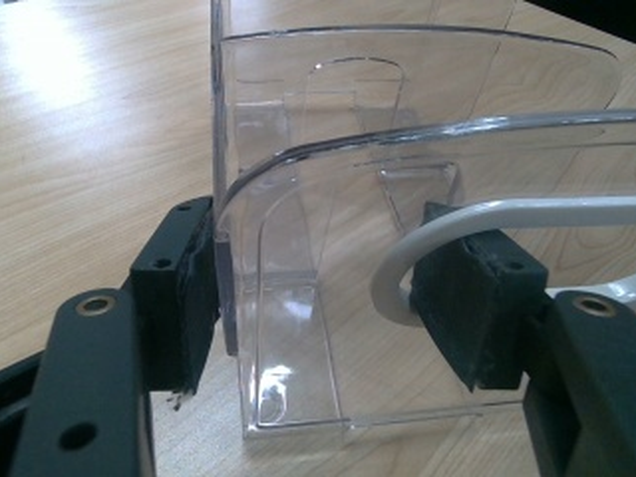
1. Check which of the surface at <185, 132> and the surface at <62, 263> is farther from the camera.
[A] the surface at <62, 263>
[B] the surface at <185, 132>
[B] the surface at <185, 132>
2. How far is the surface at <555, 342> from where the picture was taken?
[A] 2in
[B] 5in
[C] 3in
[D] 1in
[C] 3in
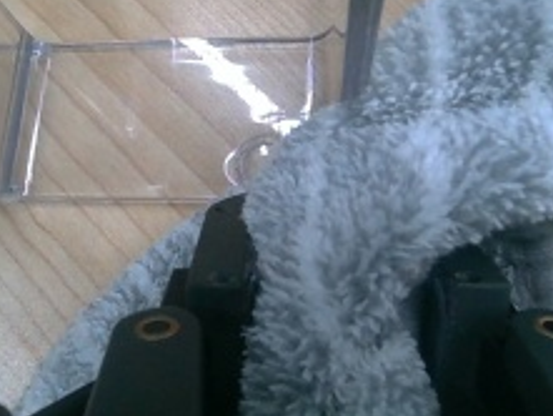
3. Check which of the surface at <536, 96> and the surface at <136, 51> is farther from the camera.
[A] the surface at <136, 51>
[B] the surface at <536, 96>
[A] the surface at <136, 51>
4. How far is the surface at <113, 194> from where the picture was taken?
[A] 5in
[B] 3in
[A] 5in
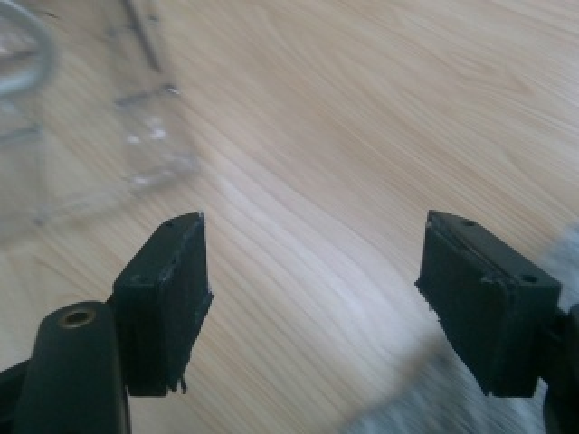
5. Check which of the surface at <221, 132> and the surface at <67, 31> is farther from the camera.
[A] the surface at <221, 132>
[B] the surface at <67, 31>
[B] the surface at <67, 31>
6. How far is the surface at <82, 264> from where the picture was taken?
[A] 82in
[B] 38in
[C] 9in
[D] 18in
[C] 9in
